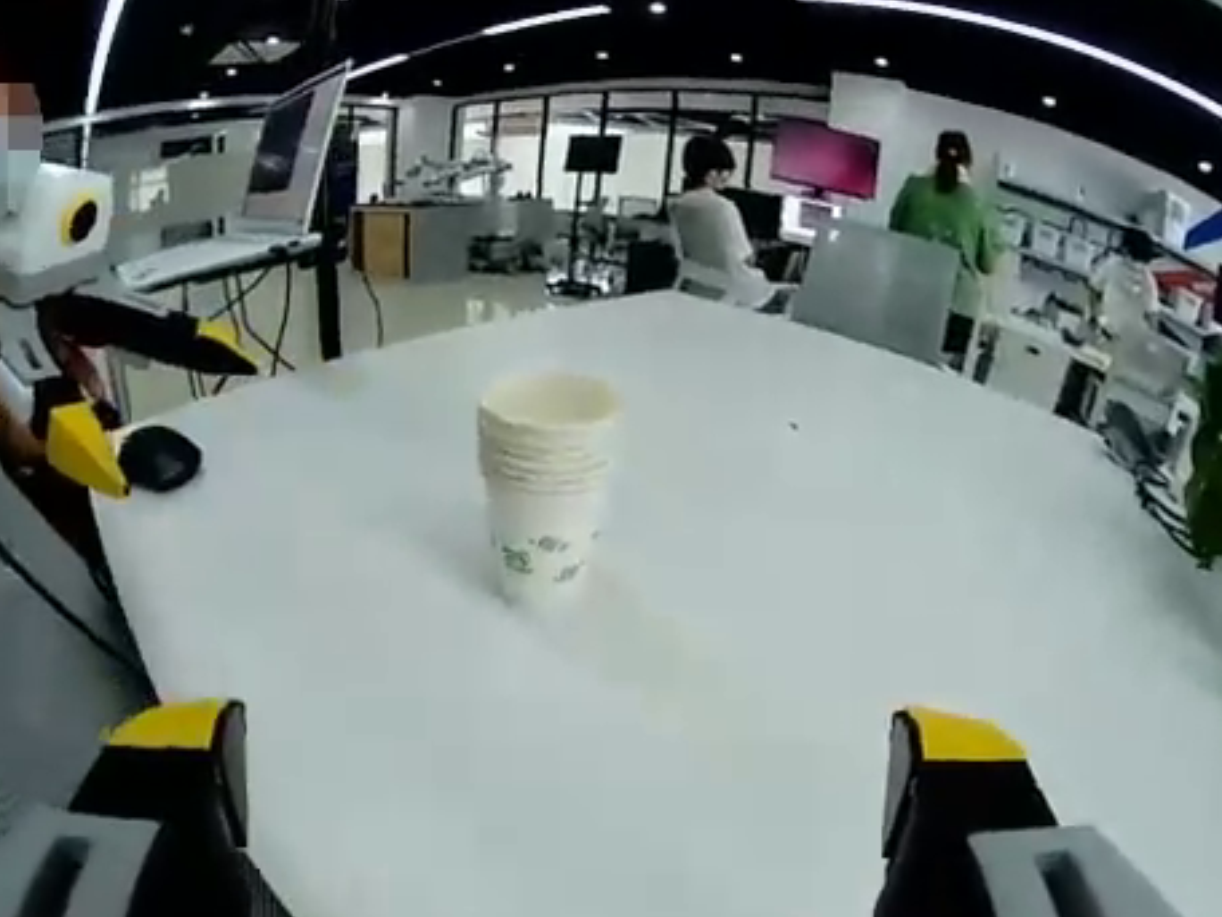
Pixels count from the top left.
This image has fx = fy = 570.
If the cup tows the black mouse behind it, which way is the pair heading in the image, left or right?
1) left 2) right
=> 2)
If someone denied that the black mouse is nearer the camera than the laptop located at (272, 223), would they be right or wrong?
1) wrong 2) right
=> 1)
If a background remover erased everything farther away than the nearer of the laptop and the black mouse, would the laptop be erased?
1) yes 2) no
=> 1)
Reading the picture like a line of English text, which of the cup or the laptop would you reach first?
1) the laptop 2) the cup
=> 1)
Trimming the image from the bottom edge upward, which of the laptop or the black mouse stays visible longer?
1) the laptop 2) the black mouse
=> 1)
